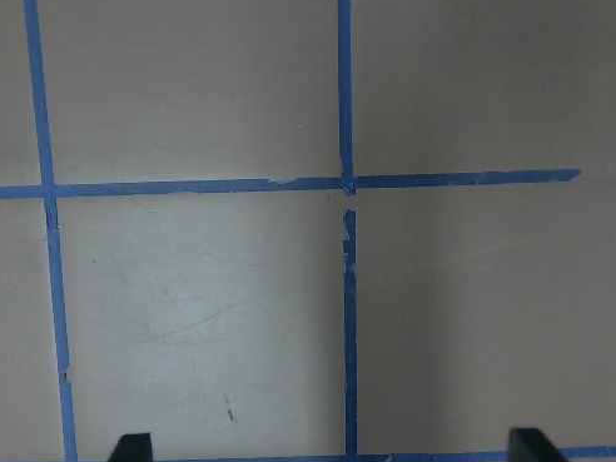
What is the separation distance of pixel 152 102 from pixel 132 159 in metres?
0.048

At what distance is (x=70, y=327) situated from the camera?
47.6cm

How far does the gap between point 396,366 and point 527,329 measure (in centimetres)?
11.3

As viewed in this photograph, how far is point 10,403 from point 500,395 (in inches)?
16.44

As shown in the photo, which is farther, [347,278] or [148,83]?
[347,278]

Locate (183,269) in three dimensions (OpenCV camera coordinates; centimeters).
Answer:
(-10.2, 3.2, 47.3)

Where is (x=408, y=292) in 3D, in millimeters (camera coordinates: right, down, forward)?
(83, 51, 484)

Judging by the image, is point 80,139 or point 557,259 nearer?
point 80,139

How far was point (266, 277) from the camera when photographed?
47.7 centimetres

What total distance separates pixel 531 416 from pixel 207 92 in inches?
15.11

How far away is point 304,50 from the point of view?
451 mm

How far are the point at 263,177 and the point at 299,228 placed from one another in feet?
0.167

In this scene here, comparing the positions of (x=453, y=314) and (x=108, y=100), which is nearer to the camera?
(x=108, y=100)

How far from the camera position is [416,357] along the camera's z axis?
0.493 meters

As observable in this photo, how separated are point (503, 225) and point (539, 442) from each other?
1.185 ft

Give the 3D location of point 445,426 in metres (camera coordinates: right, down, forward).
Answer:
(0.117, 0.168, 0.503)

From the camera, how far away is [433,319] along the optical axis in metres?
0.488

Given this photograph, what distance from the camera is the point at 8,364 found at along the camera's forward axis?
1.570 feet

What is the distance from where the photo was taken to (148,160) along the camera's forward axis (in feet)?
1.503

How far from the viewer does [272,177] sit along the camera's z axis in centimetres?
46.4

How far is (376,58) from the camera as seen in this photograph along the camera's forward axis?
0.454 metres
